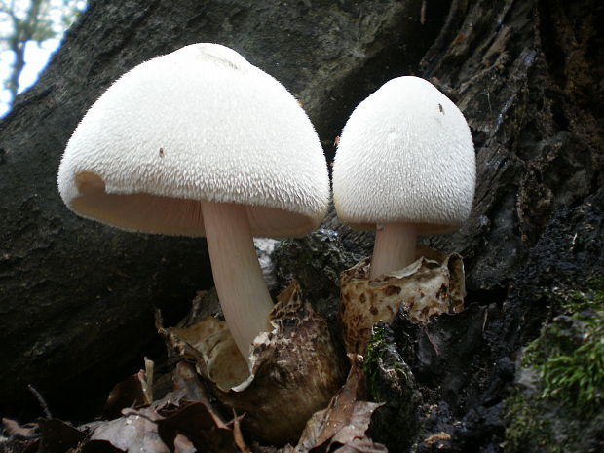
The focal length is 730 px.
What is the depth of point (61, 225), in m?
0.392
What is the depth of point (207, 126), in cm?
27.2
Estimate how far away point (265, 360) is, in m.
0.298
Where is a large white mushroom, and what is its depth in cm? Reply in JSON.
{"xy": [202, 167], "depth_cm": 26.5}
